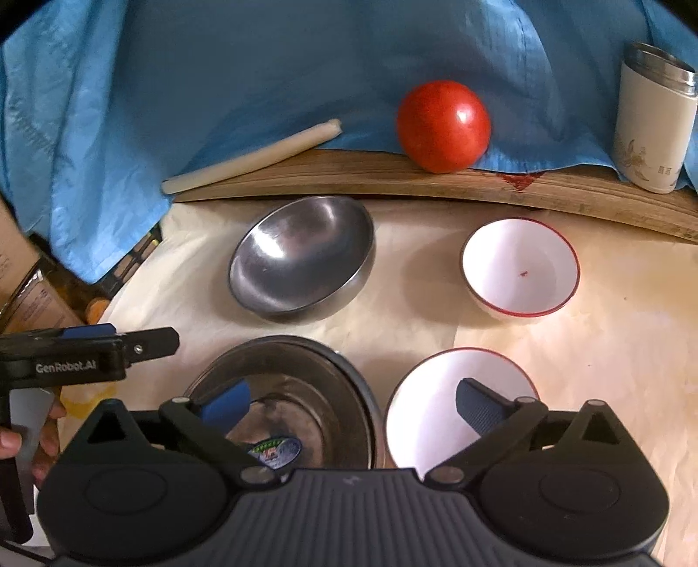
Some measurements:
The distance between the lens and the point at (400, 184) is 24.1 centimeters.
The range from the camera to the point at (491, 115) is 22.4 centimeters.
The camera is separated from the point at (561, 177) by 19.7 centimeters.
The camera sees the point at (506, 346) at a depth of 20.7 centimeters.
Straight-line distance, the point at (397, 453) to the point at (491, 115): 26.4 centimeters.
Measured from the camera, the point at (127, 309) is 33.1 centimeters away.
